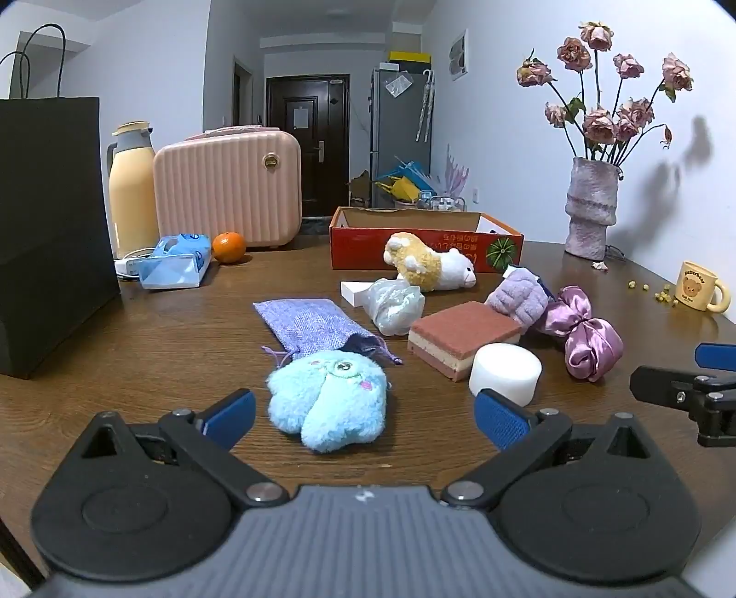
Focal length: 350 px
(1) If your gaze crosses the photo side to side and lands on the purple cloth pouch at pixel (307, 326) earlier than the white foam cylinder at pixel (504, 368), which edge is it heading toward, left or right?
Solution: right
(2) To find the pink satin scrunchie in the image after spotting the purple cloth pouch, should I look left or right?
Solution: right
